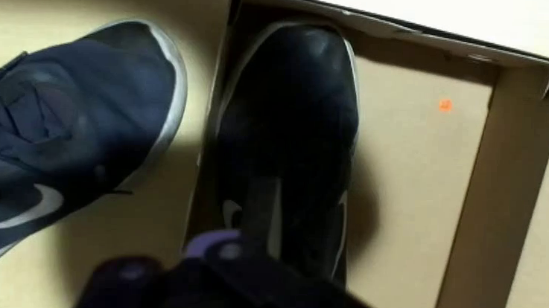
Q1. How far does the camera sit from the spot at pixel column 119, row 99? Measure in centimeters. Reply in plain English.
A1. Maybe 40.5 centimetres.

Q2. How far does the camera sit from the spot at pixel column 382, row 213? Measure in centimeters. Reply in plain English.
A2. Maybe 48.0 centimetres.

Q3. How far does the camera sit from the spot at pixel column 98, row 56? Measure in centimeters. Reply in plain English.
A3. Maybe 39.5 centimetres.

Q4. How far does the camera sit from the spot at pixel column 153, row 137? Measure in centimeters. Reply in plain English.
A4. Maybe 41.5 centimetres.

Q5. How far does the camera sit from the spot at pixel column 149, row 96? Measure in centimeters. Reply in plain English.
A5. Maybe 40.6 centimetres.

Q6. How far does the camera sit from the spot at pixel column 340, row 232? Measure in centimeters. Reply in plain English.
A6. Maybe 40.9 centimetres.

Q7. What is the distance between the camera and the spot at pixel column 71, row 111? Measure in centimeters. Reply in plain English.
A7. The camera is 40.4 centimetres from the spot at pixel column 71, row 111.

